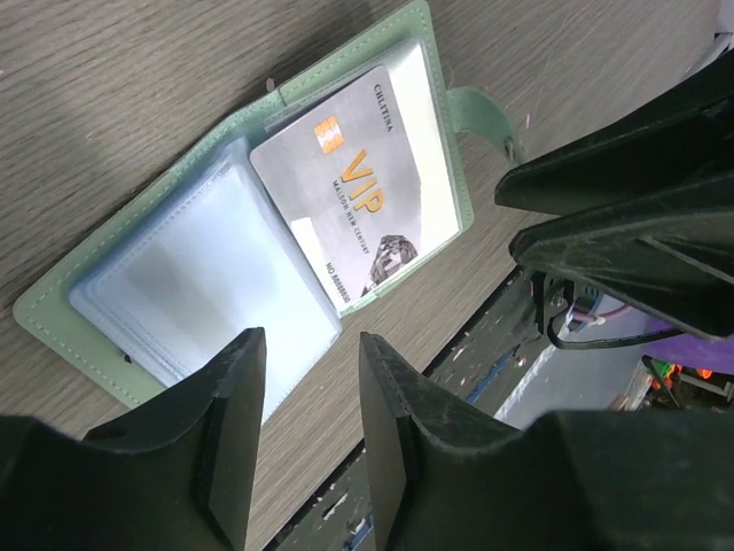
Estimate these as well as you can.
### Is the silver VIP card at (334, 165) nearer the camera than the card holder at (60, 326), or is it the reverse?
Closer: the card holder

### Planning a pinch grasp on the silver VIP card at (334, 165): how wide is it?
Just about 5.2 centimetres.

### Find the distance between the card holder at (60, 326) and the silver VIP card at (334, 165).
They're about 9.8 centimetres apart.

